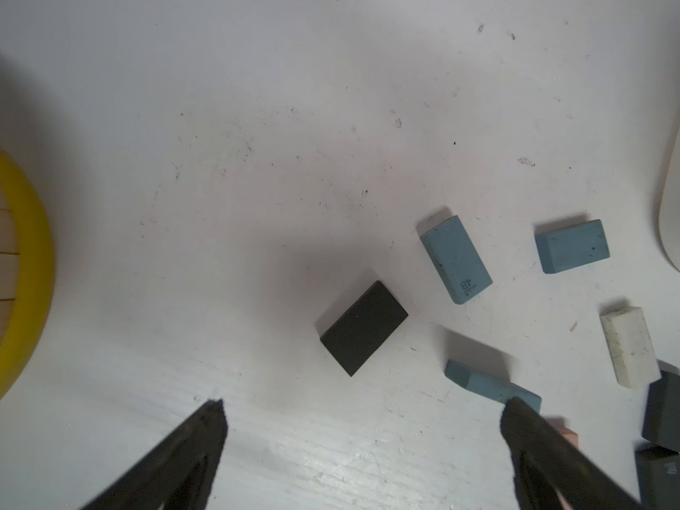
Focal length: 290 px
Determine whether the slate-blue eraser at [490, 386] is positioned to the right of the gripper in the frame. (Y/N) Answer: Y
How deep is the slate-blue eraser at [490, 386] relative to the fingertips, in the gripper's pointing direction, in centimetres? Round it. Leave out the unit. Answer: 4
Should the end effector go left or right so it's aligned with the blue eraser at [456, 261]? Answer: right
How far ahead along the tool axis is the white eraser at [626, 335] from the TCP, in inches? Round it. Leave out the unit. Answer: 3
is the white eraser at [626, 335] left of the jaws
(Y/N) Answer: N
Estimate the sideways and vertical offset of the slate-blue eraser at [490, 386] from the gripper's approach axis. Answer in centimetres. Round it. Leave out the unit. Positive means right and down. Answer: [7, 4]
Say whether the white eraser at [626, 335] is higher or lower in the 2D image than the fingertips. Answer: higher
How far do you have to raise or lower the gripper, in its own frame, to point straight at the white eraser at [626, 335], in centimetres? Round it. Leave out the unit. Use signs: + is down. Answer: 4
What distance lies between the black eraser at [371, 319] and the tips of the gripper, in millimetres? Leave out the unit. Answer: 63
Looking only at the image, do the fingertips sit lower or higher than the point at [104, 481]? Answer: higher
